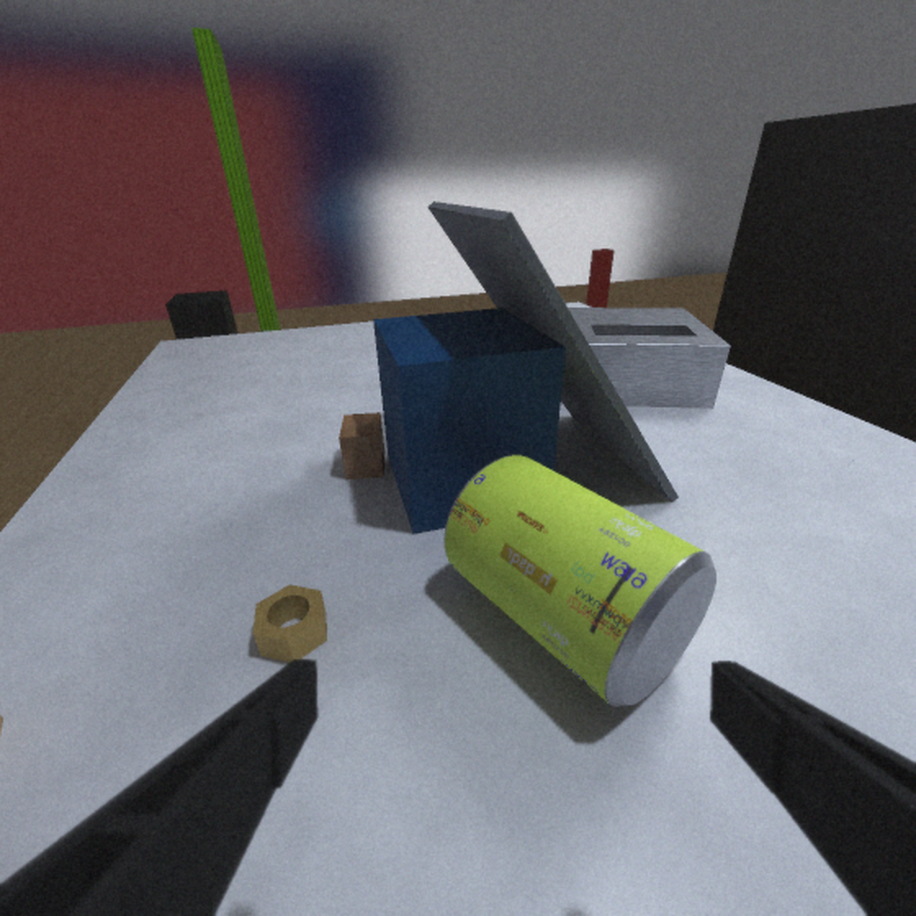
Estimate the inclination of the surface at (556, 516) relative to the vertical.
72 deg
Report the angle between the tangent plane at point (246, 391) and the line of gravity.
90 deg
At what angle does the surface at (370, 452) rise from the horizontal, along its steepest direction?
90 deg
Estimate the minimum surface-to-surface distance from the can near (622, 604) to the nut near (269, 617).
6.7 centimeters
